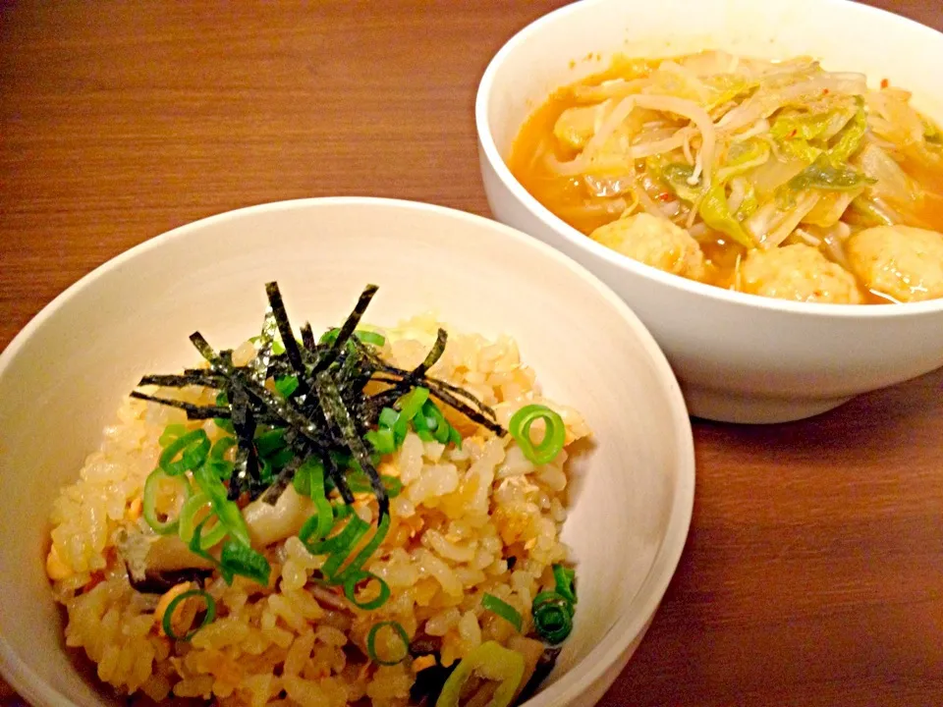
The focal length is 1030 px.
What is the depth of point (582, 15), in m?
0.29
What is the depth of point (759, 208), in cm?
25.9
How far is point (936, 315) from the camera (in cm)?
20.8
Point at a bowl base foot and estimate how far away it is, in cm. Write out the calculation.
Position in the image: (753, 406)
Endpoints: (685, 400), (846, 402)
Size in pixels = √((846 - 685)² + (402 - 400)²) = 161 px
Physical size ≈ 3.9 cm
Depth = focal length × physical size / size in pixels = 1030 × 3.9 / 161 = 25.0 cm
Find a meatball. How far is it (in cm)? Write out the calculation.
Position in the image: (798, 276)
Endpoints: (741, 266), (859, 288)
Size in pixels = √((859 - 741)² + (288 - 266)²) = 120 px
Physical size ≈ 2.7 cm
Depth = focal length × physical size / size in pixels = 1030 × 2.7 / 120 = 23.2 cm
